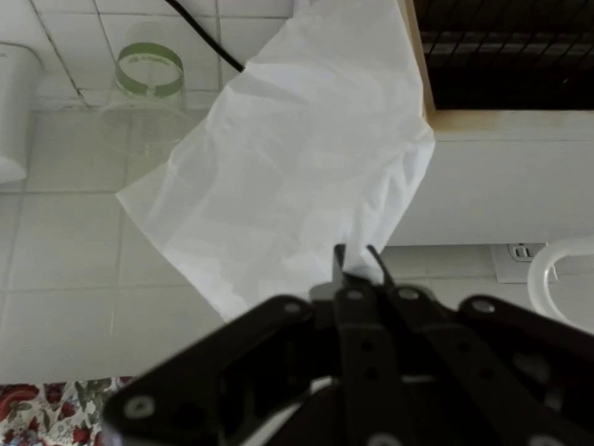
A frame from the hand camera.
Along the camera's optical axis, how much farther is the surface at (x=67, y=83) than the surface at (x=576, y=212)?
10.8 centimeters
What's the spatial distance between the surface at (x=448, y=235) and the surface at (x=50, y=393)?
39.2 centimeters
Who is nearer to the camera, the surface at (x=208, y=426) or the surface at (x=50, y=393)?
the surface at (x=208, y=426)
